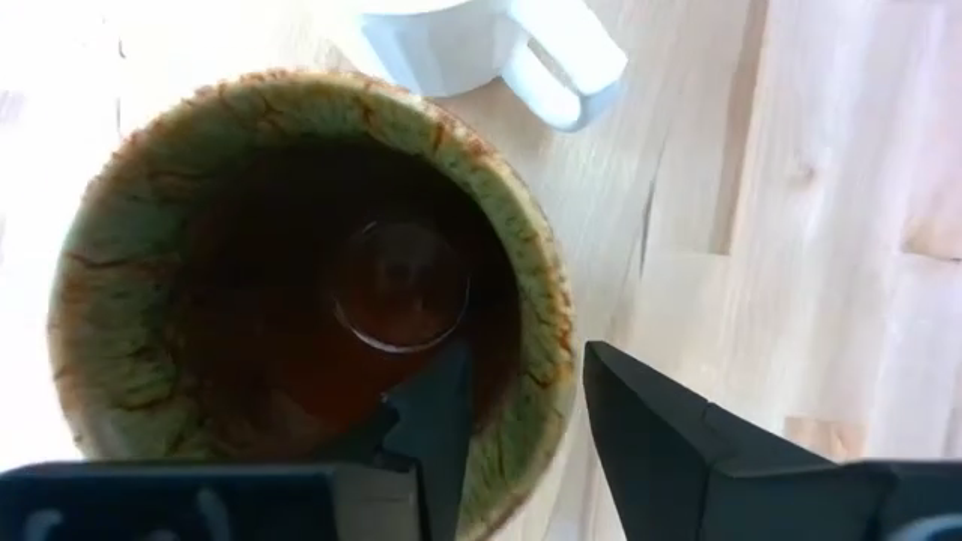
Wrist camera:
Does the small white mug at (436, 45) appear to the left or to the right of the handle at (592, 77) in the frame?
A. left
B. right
A
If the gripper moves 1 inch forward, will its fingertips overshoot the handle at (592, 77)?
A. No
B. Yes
A
